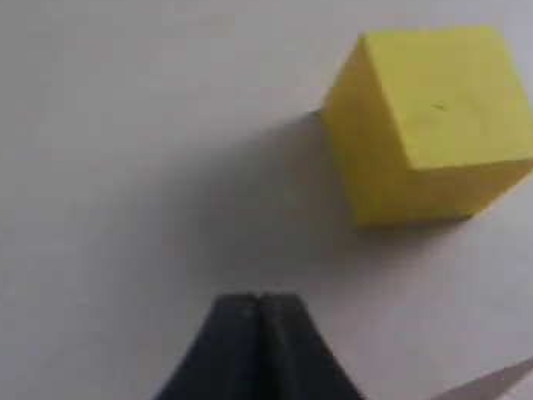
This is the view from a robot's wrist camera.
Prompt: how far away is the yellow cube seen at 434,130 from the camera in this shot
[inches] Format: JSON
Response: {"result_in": 10.9}

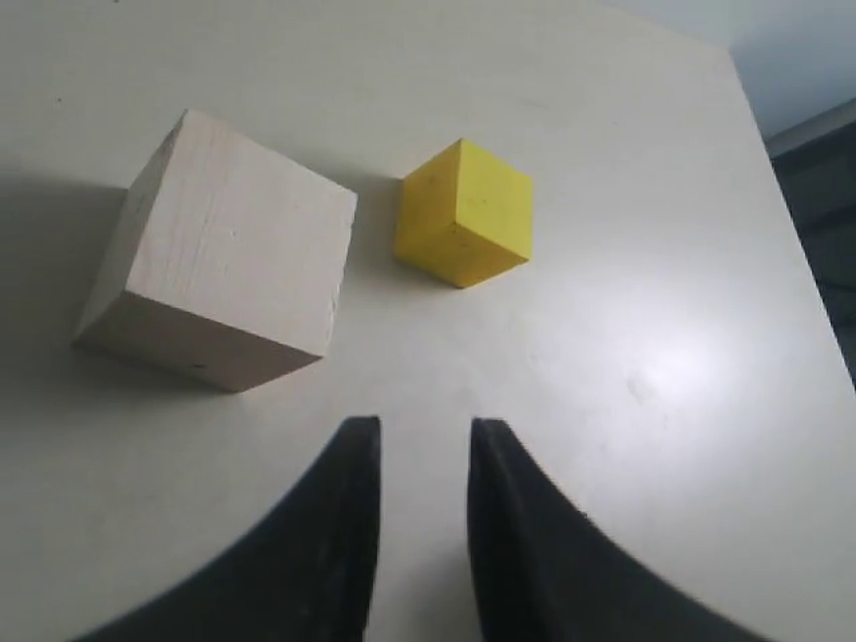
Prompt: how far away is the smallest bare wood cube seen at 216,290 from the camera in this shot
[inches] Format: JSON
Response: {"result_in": 9.6}

